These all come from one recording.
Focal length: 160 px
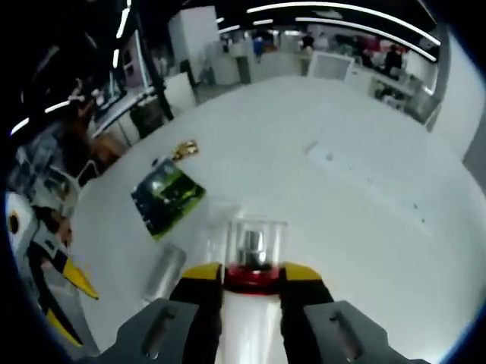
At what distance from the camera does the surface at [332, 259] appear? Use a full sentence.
The scene depth at the surface at [332, 259] is 6.6 inches.

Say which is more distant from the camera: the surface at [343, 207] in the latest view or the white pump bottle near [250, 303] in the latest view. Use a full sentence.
Of the pair the surface at [343, 207] in the latest view and the white pump bottle near [250, 303] in the latest view, the one farther out is the surface at [343, 207] in the latest view.

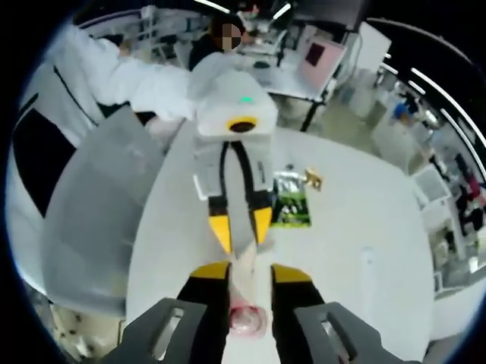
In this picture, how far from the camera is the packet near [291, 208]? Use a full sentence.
The scene depth at the packet near [291, 208] is 15.2 inches.

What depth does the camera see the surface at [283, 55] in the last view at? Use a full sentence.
The scene depth at the surface at [283, 55] in the last view is 43.2 inches.

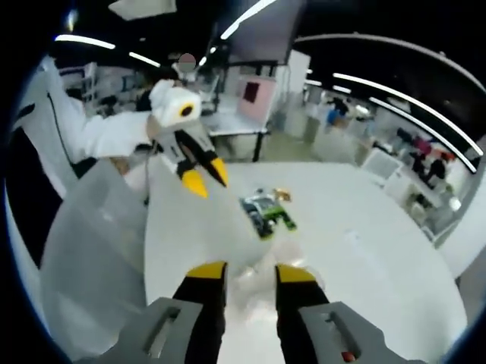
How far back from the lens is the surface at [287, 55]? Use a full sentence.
The z-distance from the camera to the surface at [287, 55] is 15.3 inches.

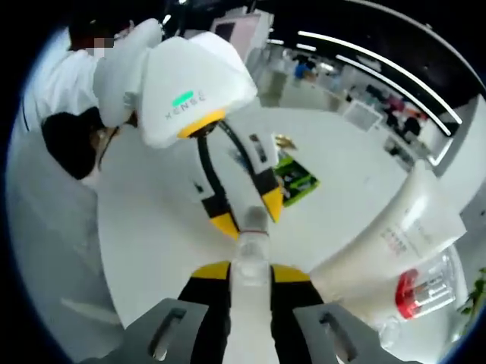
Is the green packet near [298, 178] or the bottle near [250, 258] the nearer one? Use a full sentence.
Between the green packet near [298, 178] and the bottle near [250, 258], the one closer to the camera is the bottle.

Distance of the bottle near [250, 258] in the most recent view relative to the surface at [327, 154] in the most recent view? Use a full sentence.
As the crow flies, the surface at [327, 154] in the most recent view to the bottle near [250, 258] in the most recent view is 16.1 inches.

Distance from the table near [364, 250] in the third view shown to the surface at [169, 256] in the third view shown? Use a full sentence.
The distance separating the surface at [169, 256] in the third view shown and the table near [364, 250] in the third view shown is roughly 21.7 inches.

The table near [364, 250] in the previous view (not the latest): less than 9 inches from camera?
no

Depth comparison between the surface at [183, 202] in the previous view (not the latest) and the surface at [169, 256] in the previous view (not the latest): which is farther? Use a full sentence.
Given the surface at [183, 202] in the previous view (not the latest) and the surface at [169, 256] in the previous view (not the latest), the farther one from the lens is the surface at [183, 202] in the previous view (not the latest).

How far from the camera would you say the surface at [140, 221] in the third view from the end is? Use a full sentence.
The camera is separated from the surface at [140, 221] in the third view from the end by 11.8 inches.

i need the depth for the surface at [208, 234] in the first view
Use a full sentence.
The surface at [208, 234] in the first view sits 8.2 inches from the camera.

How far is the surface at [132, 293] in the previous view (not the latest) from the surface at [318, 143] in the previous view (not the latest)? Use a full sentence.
Between the surface at [132, 293] in the previous view (not the latest) and the surface at [318, 143] in the previous view (not the latest), the distance is 127.3 inches.

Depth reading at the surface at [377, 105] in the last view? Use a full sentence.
Judging by eye, the surface at [377, 105] in the last view is 88.0 inches from the camera.

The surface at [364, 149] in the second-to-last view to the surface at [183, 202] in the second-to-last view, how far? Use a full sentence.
distance from the surface at [364, 149] in the second-to-last view to the surface at [183, 202] in the second-to-last view is roughly 106.3 inches

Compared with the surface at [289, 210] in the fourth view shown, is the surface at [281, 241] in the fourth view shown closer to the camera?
yes

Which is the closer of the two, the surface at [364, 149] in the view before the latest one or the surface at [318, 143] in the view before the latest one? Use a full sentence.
Of the surface at [364, 149] in the view before the latest one and the surface at [318, 143] in the view before the latest one, the lower depth value goes to the surface at [364, 149] in the view before the latest one.

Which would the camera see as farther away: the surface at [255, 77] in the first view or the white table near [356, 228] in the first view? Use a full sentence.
Checking the surface at [255, 77] in the first view against the white table near [356, 228] in the first view, the farther from the camera turns out to be the surface at [255, 77] in the first view.

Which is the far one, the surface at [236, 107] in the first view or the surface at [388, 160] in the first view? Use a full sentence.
Measured from the camera, the farther of the surface at [236, 107] in the first view and the surface at [388, 160] in the first view is the surface at [236, 107] in the first view.

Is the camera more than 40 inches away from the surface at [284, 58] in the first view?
yes

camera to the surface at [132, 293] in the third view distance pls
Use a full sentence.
Looking through the camera, the surface at [132, 293] in the third view is about 7.7 inches away.

